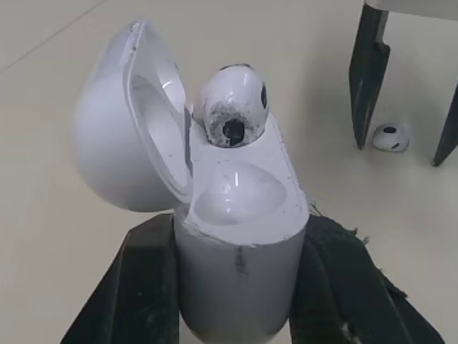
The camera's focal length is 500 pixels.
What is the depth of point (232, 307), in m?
0.077
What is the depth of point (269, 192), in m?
0.077
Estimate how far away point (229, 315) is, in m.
0.078
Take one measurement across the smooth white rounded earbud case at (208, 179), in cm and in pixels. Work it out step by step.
Actual size ≈ 5.0 cm
Edges: (110, 42), (291, 296)
Apparent size = sqrt((291 - 110)^2 + (296 - 42)^2) = 312 px
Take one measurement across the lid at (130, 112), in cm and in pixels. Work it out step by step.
Actual size ≈ 3.1 cm
Edges: (129, 26), (133, 210)
Apparent size = sqrt((133 - 129)^2 + (210 - 26)^2) = 184 px
